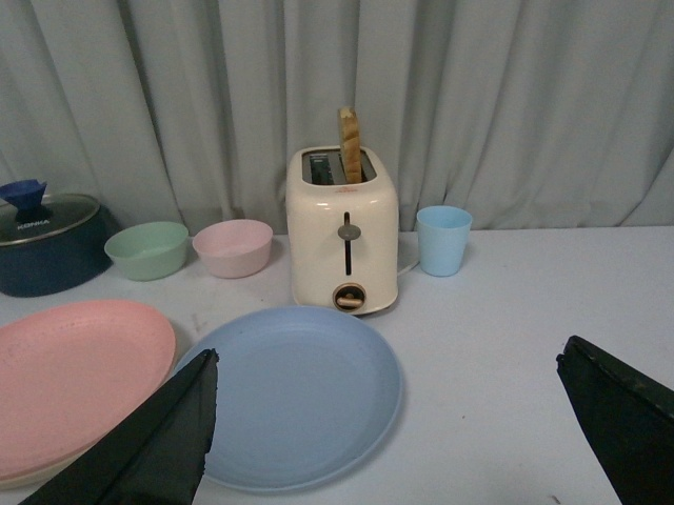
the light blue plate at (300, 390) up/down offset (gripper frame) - 10.5in down.
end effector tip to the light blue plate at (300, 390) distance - 14.0in.
